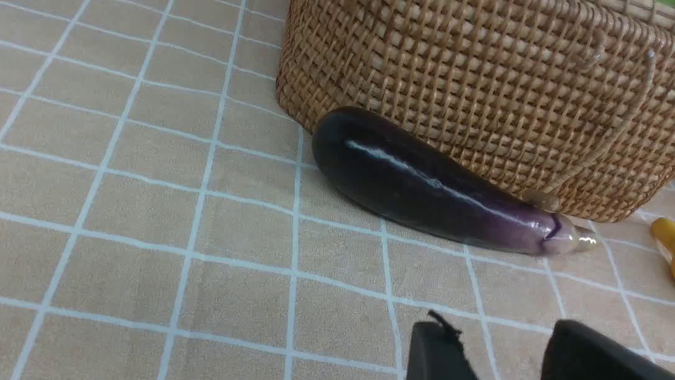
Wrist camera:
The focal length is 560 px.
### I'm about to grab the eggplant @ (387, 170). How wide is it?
~3.9 cm

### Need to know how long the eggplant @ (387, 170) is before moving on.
~14.9 cm

